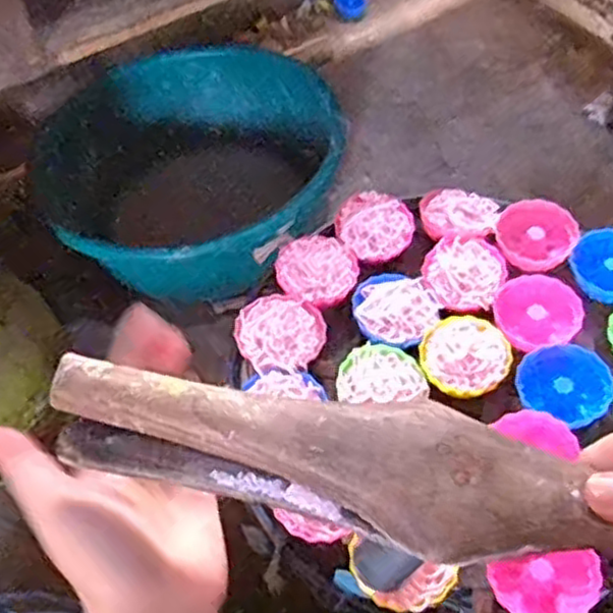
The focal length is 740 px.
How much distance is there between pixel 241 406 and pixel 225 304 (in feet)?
2.380

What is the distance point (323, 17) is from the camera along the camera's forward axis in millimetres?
1503

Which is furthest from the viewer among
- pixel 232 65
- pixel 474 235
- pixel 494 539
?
pixel 232 65

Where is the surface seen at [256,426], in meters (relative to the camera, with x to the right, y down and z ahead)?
(-0.020, 0.048, 0.297)

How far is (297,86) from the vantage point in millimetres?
1150

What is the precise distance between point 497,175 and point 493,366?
75.2 cm

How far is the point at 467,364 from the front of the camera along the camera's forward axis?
1.603 feet

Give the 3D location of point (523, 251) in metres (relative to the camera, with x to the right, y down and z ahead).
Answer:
(0.175, -0.045, 0.587)

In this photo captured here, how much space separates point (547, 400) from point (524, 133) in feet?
2.752

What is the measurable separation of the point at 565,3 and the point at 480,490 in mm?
1376

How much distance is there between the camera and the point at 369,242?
570mm

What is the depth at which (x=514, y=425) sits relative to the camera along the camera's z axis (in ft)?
1.537

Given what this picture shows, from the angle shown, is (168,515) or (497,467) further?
(168,515)

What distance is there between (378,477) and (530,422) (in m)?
0.206

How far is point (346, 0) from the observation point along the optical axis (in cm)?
146.8

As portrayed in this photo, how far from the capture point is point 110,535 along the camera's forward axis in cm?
31.1

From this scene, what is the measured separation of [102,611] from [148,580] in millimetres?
21

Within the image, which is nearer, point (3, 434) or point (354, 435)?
point (354, 435)

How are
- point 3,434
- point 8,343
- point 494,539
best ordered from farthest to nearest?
point 8,343 → point 3,434 → point 494,539

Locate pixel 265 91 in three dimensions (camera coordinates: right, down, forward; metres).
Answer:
(-0.064, -0.340, 1.182)

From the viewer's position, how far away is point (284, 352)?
50.6 centimetres

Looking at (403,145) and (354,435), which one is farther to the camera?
(403,145)

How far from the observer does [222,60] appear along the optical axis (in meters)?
1.177
